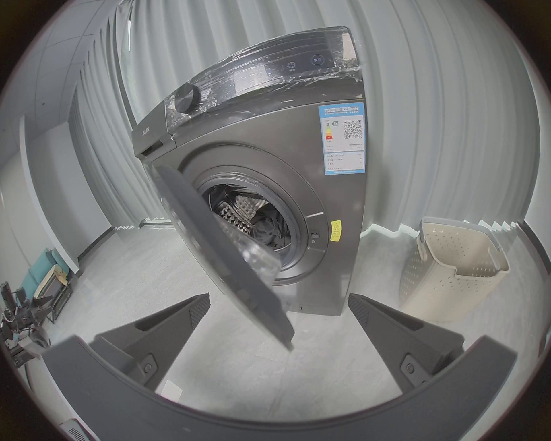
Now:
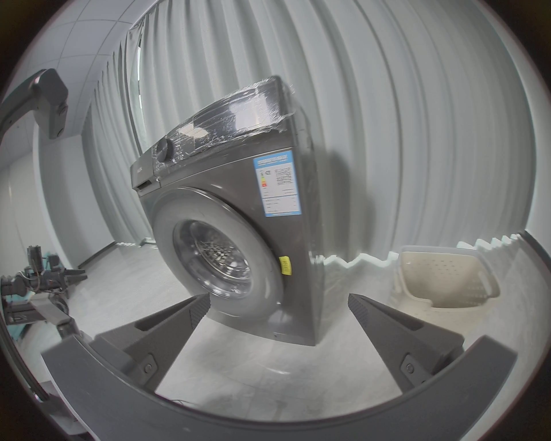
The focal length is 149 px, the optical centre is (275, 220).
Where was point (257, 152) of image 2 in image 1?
[324, 99]
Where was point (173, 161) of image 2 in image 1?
[200, 110]
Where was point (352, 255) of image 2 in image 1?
[366, 225]
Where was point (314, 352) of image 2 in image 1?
[339, 321]
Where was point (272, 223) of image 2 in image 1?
[330, 183]
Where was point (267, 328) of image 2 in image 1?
[293, 300]
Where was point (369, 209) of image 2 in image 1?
[384, 180]
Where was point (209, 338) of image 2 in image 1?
[229, 316]
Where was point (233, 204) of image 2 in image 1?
[282, 161]
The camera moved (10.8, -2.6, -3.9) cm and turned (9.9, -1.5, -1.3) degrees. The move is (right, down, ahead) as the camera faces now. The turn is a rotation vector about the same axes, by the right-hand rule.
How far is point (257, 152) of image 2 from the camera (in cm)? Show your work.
Match in image 1: (324, 99)
Lens distortion: too large to triangulate
Depth ≈ 23.6 cm
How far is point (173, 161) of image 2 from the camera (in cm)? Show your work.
Match in image 1: (200, 110)
Lens distortion: too large to triangulate
Depth ≈ 29.1 cm
